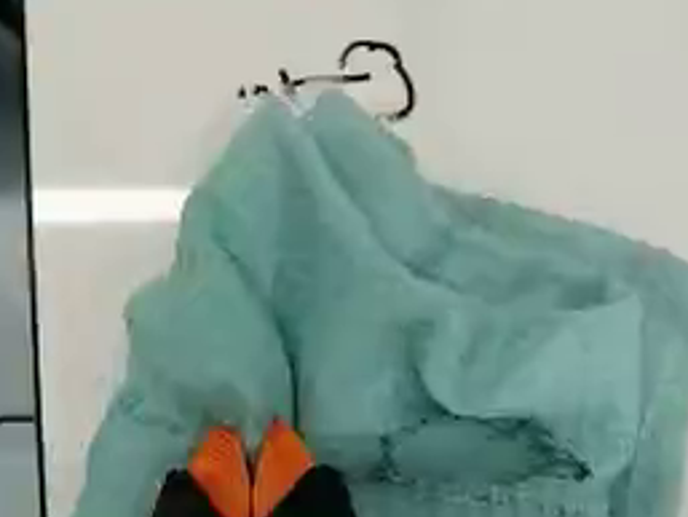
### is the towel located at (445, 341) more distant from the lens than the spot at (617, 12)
No.

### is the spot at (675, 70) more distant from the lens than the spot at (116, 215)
Yes.

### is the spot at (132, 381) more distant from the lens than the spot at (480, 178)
No.

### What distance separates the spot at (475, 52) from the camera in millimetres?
233 millimetres.

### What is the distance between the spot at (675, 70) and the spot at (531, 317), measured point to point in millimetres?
101 millimetres.

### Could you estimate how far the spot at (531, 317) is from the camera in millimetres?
215 millimetres.

